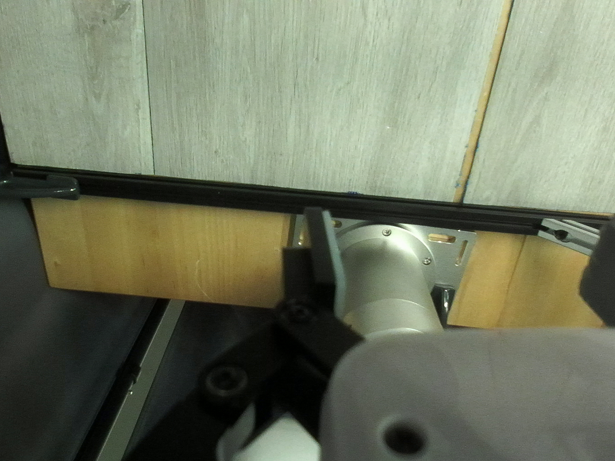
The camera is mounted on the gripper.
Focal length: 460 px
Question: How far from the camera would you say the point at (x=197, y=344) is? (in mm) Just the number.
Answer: 771

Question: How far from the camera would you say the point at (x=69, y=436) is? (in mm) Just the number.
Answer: 549

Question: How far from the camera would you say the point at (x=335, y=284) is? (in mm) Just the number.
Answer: 110

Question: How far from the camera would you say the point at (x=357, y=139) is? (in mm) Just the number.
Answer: 446

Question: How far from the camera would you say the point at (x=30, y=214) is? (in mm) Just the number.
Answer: 502

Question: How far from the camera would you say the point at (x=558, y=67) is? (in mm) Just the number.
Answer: 411

